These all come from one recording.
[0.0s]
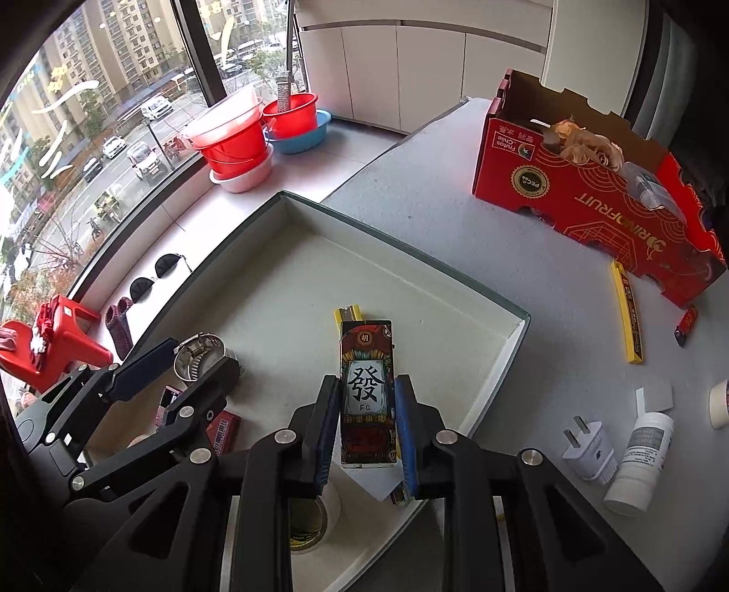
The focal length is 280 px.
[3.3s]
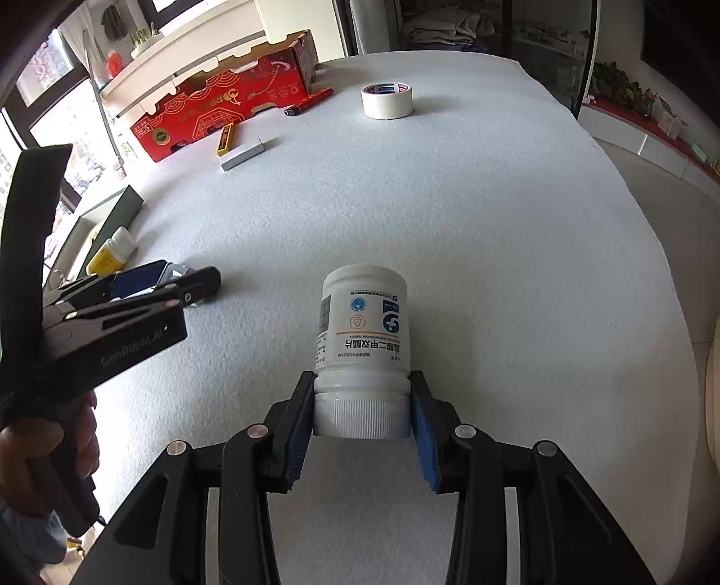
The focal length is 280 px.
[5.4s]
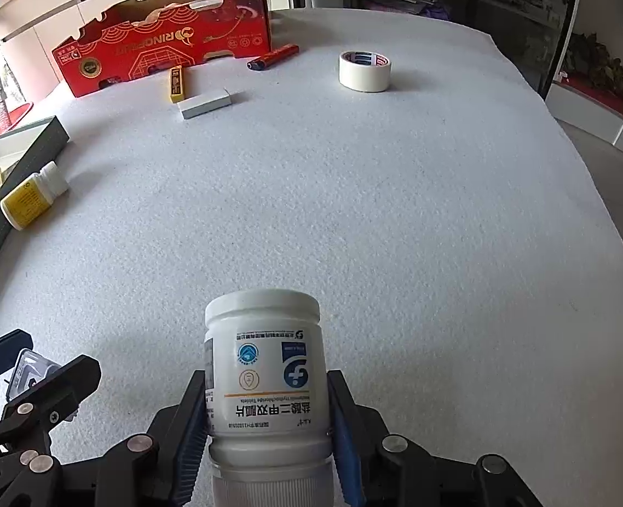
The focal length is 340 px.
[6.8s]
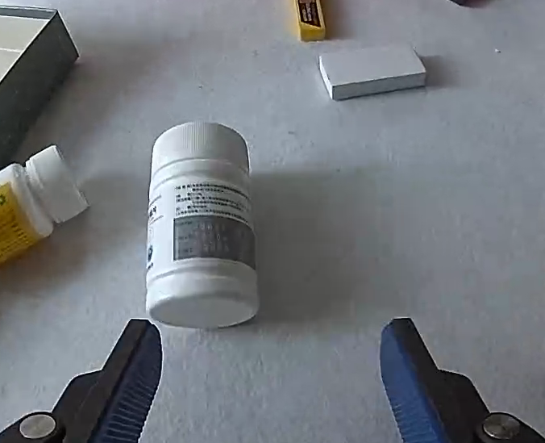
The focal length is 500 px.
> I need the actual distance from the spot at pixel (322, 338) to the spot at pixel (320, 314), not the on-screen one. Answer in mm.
10mm
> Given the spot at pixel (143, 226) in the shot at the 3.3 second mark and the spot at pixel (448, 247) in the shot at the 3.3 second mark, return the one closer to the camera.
the spot at pixel (448, 247) in the shot at the 3.3 second mark
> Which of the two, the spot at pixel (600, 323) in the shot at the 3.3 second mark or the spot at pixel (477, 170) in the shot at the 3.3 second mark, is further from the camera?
the spot at pixel (477, 170) in the shot at the 3.3 second mark
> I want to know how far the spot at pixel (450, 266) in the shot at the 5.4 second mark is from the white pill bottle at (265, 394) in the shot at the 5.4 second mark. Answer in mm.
151mm
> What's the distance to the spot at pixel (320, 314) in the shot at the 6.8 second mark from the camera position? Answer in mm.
185mm
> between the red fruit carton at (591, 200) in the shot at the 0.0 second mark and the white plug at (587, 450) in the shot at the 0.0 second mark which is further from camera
the red fruit carton
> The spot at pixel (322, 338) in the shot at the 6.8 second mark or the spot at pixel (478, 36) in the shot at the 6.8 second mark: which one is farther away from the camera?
the spot at pixel (478, 36) in the shot at the 6.8 second mark
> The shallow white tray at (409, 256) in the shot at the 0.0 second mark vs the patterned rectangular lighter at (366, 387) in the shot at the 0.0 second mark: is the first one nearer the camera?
nope
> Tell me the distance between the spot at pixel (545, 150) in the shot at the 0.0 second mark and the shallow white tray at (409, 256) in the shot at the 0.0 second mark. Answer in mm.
142mm
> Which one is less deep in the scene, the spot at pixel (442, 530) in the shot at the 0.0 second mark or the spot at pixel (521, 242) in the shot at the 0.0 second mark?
the spot at pixel (442, 530) in the shot at the 0.0 second mark
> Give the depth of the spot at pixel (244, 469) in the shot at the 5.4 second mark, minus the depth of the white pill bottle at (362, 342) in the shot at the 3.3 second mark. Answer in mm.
-23mm
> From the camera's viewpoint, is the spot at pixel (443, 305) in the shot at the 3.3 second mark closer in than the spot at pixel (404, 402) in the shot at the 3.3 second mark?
nope
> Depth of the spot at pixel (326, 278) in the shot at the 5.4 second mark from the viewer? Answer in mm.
191mm
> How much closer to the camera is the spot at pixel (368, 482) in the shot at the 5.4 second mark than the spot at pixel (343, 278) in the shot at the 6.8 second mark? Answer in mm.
127mm
